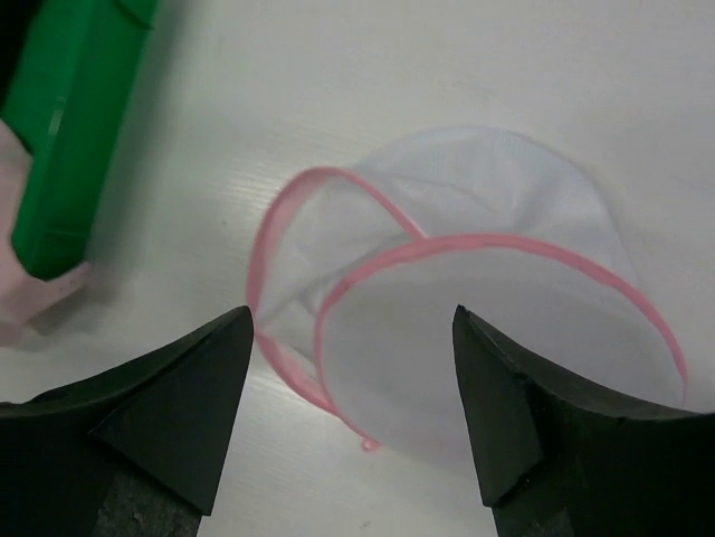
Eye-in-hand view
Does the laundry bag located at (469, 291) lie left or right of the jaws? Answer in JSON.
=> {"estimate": "right"}
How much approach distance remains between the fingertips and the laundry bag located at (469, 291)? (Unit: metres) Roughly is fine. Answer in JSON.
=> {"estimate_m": 0.08}
